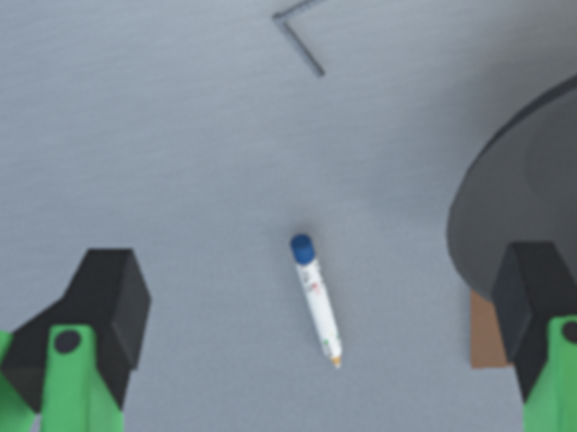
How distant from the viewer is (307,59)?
7.84 inches

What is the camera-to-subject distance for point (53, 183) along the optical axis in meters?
0.260

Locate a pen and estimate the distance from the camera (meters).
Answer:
(317, 295), 0.294 meters

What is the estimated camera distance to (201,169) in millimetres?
247

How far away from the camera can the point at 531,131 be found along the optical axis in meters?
0.212

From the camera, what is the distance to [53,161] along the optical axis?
0.819 feet
